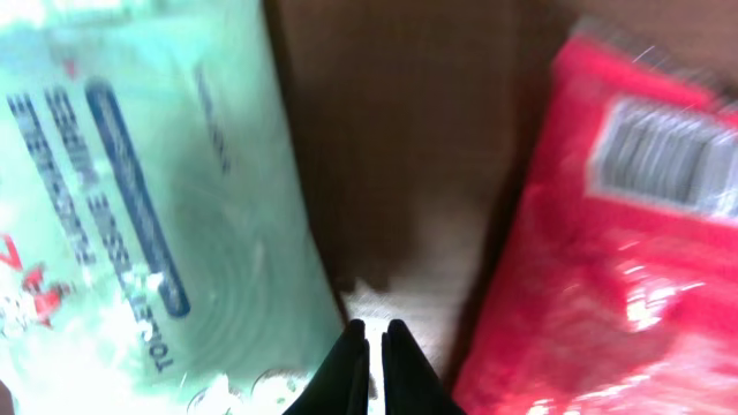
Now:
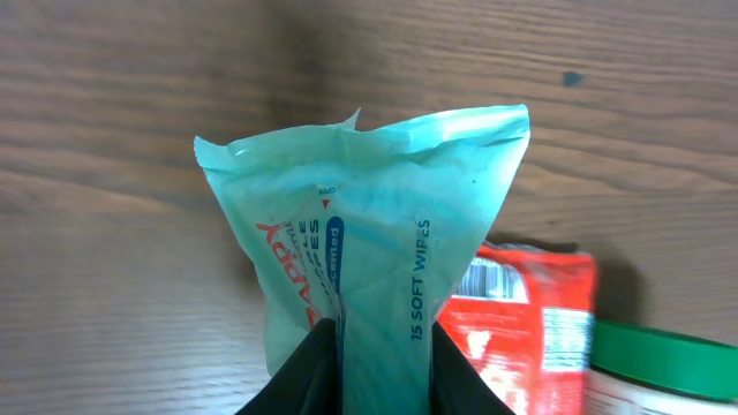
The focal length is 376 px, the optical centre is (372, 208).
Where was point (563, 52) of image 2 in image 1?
out of view
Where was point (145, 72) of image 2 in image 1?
out of view
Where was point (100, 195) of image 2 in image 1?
out of view
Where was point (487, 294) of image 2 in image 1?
[698, 200]
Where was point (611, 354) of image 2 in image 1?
out of view
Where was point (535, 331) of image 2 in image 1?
out of view
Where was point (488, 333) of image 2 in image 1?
[682, 286]
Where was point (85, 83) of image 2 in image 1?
out of view
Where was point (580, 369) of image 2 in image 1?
out of view
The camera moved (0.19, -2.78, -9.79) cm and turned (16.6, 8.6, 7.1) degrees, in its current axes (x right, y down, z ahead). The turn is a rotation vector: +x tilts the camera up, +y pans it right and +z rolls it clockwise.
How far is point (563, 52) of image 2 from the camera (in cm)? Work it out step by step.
Same point in image 1: out of view, so can't triangulate
Estimated depth: about 24.5 cm
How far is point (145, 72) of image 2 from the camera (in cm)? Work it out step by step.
Same point in image 1: out of view, so can't triangulate
Estimated depth: about 18.8 cm
